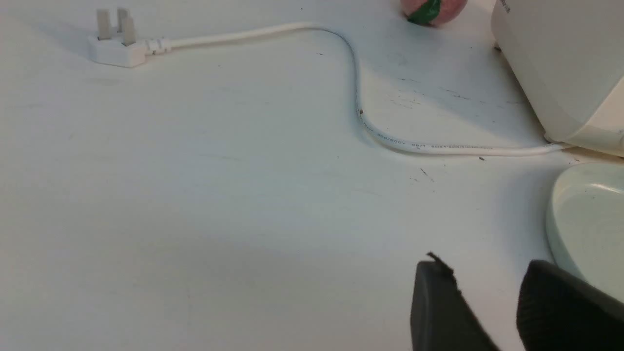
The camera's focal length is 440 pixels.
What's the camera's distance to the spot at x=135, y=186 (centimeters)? 24.2 cm.
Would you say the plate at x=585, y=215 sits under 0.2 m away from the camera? No.
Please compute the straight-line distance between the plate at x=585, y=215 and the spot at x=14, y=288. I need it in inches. 14.2 in.
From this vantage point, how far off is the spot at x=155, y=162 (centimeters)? 25.8 cm.
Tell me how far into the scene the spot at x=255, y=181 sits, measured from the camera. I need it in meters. 0.269 m.
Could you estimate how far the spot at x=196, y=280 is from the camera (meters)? 0.214 m.
